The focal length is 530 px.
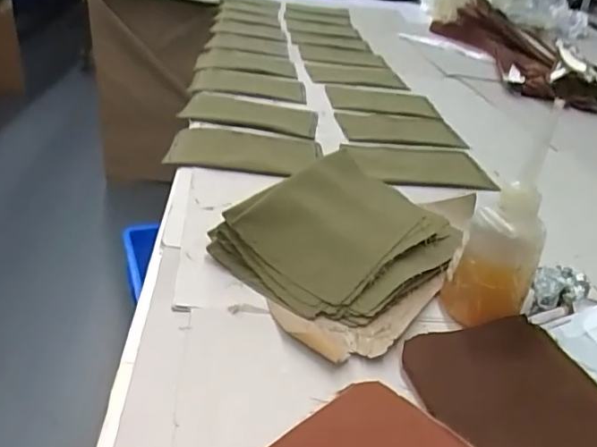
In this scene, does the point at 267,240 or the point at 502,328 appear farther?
the point at 267,240

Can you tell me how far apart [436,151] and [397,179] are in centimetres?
13.5

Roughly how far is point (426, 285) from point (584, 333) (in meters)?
0.125

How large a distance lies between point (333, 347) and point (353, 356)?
0.015 meters

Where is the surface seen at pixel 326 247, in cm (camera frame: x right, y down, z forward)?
(2.5, 2.1, 47.0)

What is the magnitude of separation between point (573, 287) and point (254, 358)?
10.38 inches

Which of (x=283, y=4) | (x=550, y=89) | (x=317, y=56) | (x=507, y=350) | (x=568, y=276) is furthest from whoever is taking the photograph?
(x=283, y=4)

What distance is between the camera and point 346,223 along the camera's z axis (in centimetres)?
48.9

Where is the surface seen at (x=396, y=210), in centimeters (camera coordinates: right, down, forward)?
(10.0, -1.3, 53.9)

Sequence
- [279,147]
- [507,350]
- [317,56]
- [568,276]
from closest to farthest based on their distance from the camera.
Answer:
1. [507,350]
2. [568,276]
3. [279,147]
4. [317,56]

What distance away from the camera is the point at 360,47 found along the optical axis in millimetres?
1212

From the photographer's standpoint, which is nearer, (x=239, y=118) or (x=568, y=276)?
(x=568, y=276)

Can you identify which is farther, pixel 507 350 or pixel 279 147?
pixel 279 147

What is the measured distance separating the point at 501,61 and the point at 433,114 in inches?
15.19

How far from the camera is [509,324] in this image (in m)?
0.403

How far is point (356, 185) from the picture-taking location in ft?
1.830

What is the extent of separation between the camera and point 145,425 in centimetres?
31.4

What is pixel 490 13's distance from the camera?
1173mm

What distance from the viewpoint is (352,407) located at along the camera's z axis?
1.110 ft

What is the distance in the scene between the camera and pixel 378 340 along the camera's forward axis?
391 mm

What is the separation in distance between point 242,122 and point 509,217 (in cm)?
42.4

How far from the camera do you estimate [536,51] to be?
3.599 feet

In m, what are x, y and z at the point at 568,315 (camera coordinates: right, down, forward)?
(0.214, 0.073, 0.412)
